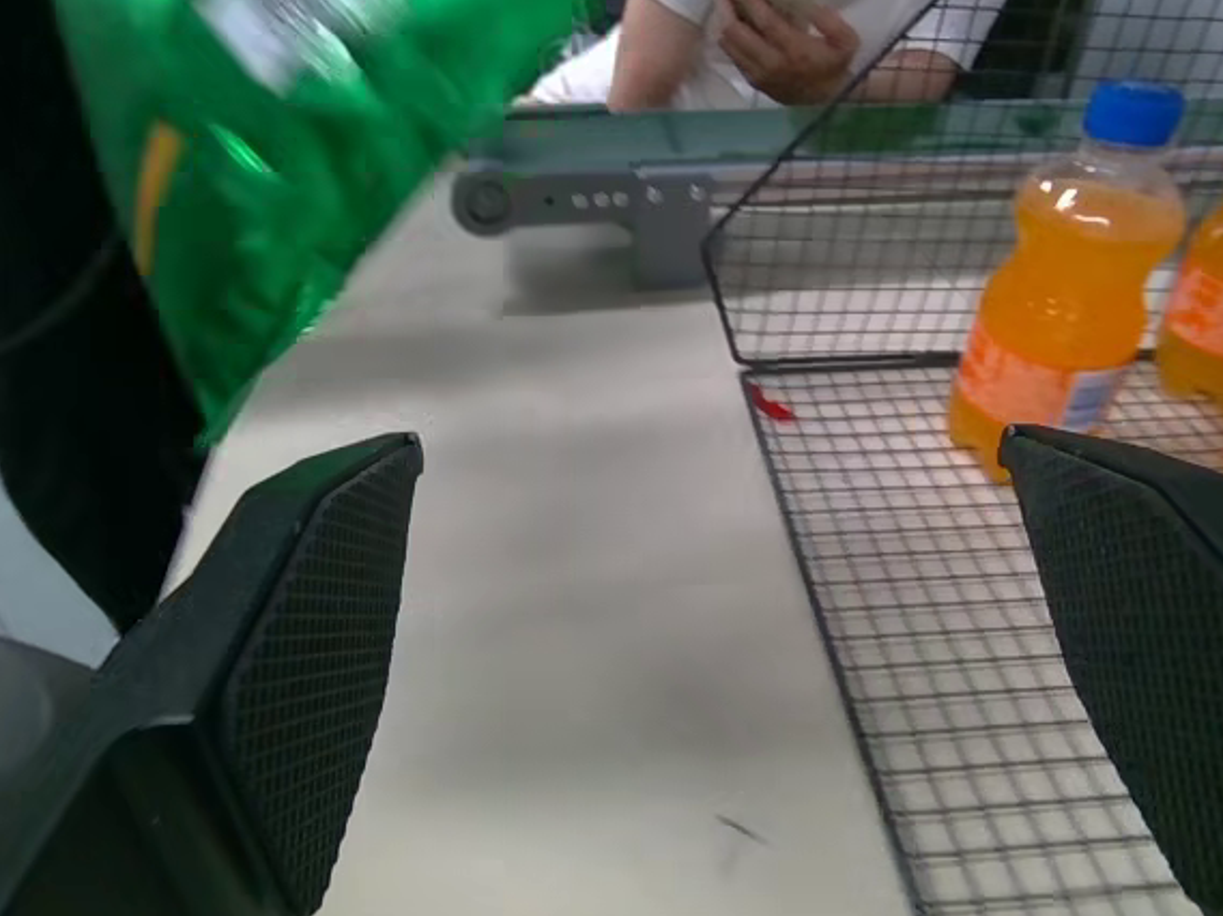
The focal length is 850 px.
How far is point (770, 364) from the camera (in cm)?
42.8
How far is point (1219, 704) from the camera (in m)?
0.065
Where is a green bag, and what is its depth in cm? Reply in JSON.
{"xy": [284, 56], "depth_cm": 13.9}
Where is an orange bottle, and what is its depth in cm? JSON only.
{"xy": [1054, 342], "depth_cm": 31.7}
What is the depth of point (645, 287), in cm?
48.5
